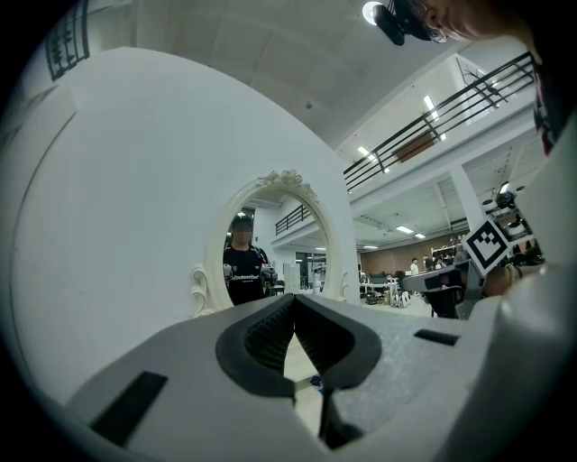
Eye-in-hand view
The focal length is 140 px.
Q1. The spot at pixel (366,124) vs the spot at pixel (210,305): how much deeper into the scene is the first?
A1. Roughly 2904 mm farther from the camera.

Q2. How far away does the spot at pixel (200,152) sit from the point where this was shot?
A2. 410 mm, roughly.

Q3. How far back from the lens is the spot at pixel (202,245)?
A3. About 363 mm.

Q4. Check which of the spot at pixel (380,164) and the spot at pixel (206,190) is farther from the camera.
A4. The spot at pixel (380,164) is the more distant one.

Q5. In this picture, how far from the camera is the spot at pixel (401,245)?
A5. I'd estimate 4989 mm.

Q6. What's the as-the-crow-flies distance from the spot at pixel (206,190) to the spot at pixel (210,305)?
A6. Best guess: 357 mm.

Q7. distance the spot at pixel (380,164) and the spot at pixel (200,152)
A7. Roughly 3261 mm.

